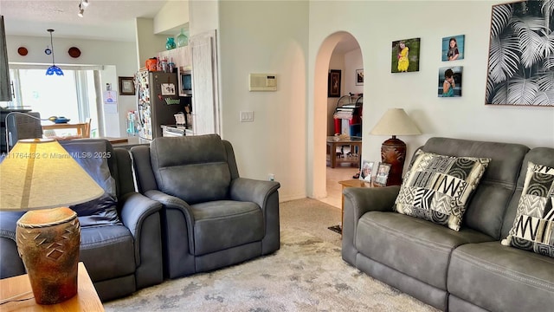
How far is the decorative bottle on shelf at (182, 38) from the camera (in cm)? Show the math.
Edges: (181, 29), (181, 47)
True span ≈ 26.7 cm
Span in pixels = 47 − 29 = 18 px
Focal length ≈ 390 px
Distance = focal length × true span / span in pixels = 390 × 26.7 / 18 = 578.5 cm
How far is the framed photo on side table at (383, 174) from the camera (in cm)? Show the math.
Edges: (384, 163), (379, 186)
True span ≈ 20.9 cm
Span in pixels = √((384 − 379)² + (186 − 163)²) = 24 px
Distance = focal length × true span / span in pixels = 390 × 20.9 / 24 = 339.6 cm
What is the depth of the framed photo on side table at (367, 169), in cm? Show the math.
Edges: (369, 160), (365, 181)
True span ≈ 20.2 cm
Span in pixels = √((369 − 365)² + (181 − 160)²) = 21 px
Distance = focal length × true span / span in pixels = 390 × 20.2 / 21 = 375.1 cm
